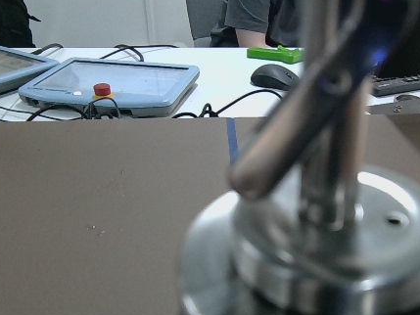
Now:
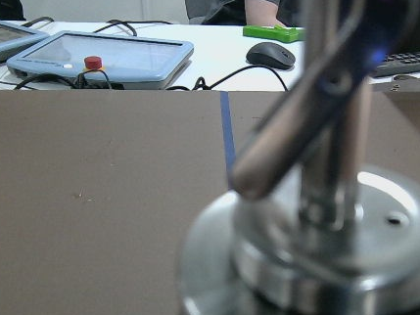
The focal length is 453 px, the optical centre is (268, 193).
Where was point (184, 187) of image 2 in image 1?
[193, 216]
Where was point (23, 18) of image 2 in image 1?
[33, 45]
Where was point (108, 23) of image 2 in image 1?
[115, 49]
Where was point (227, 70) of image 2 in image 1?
[233, 95]
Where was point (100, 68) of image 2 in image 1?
[109, 95]
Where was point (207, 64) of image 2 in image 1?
[212, 88]
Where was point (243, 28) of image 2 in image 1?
[247, 50]
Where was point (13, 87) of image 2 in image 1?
[25, 116]
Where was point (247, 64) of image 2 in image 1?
[252, 87]
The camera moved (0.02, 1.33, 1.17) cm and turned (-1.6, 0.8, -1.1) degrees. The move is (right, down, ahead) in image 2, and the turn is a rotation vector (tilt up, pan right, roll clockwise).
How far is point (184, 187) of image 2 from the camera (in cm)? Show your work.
Same point in image 1: (193, 216)
Lens distortion: small
Corrected for the turn = (193, 216) rotated by (1.6, -0.8, 1.1) degrees = (186, 202)
Shift in y = 202 - 187 = 15 px
Pixels from centre = 202 - 193 = 9 px
Depth = (focal length × move down - pixels from centre × move ahead) / shift = (453 × 1.33 - 9 × 1.17) / 15 = (602.49 - 10.53) / 15 = 591.96 / 15 = 39.5 cm
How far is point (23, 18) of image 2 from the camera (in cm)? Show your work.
Same point in image 1: (33, 45)
Lens distortion: small
Corrected for the turn = (33, 45) rotated by (1.6, -0.8, 1.1) degrees = (26, 25)
Shift in y = 25 - 18 = 7 px, too small to triangulate
Estimated depth ≈ 133.3 cm
